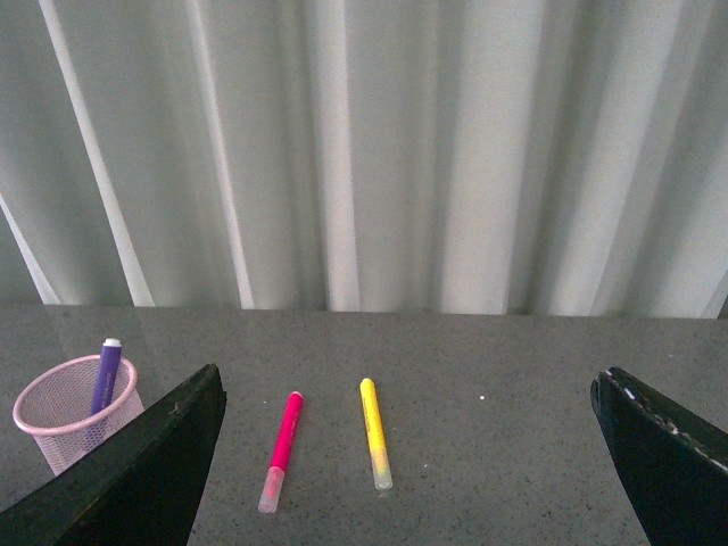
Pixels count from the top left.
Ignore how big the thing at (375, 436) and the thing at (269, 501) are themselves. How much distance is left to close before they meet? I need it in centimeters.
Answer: 6.1 centimeters.
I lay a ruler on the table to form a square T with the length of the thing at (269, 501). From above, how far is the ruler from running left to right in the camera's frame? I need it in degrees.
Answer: 5°.
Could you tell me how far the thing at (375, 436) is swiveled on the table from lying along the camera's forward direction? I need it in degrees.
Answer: 6°.
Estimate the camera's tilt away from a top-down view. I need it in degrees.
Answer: 62°.
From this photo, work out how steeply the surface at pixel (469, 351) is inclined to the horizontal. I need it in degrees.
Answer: 0°.
